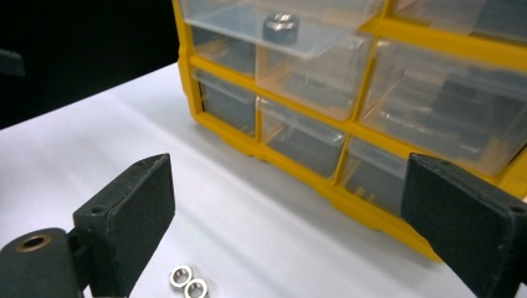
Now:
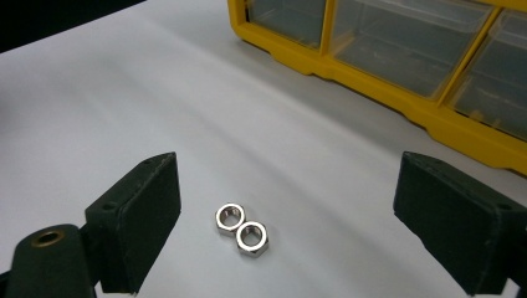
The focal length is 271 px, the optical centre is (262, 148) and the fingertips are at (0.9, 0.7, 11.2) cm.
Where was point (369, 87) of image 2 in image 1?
[290, 168]
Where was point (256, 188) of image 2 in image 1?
[202, 251]
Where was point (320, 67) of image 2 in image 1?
[256, 152]
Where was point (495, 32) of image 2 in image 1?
[350, 148]
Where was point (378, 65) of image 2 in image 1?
[293, 154]
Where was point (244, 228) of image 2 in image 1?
[191, 285]
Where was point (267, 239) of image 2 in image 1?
[208, 292]
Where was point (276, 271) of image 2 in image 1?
out of view
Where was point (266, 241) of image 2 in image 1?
[206, 293]
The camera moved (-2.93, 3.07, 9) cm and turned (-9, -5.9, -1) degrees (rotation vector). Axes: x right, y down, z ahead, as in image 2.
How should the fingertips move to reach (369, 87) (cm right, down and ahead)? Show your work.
In image 1: (290, 168)
Lens distortion: small
With the camera's turn undone = (290, 168) rotated by (9, 5.9, 1) degrees = (319, 126)
Disparity in x = 319 - 369 = -50 px
Pixels from centre = 319 - 262 = 57 px
Depth = (focal length * move right - pixels from centre * move ahead) / disparity = (271 * (-2.93) - 57 * 9) / (-50) = (-794.03 - 513) / (-50) = -1307.03 / (-50) = 26.1 cm
Right of the camera = (x - centre x) * depth / focal length = (369 - 262) * 26.1 / 271 = 10.3 cm
Down from the camera = (y - centre y) * depth / focal length = (87 - 148) * 26.1 / 271 = -5.9 cm
From the fingertips = (right, down, depth) - fingertips = (10.3, -5.9, 26.1) - (0.9, 0.7, 11.2) = (9.4, -6.6, 14.9) cm
Between the fingers? no
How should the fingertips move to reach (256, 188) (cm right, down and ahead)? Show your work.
In image 1: (202, 251)
Lens distortion: small
With the camera's turn undone = (202, 251) rotated by (9, 5.9, 1) degrees = (231, 203)
Disparity in x = 231 - 256 = -25 px
Pixels from centre = 231 - 262 = -31 px
Depth = (focal length * move right - pixels from centre * move ahead) / disparity = (271 * (-2.93) - (-31) * 9) / (-25) = (-794.03 - (-279)) / (-25) = -515.03 / (-25) = 20.6 cm
Right of the camera = (x - centre x) * depth / focal length = (256 - 262) * 20.6 / 271 = -0.5 cm
Down from the camera = (y - centre y) * depth / focal length = (188 - 148) * 20.6 / 271 = 3.0 cm
From the fingertips = (right, down, depth) - fingertips = (-0.5, 3.0, 20.6) - (0.9, 0.7, 11.2) = (-1.4, 2.3, 9.4) cm
Between the fingers? no
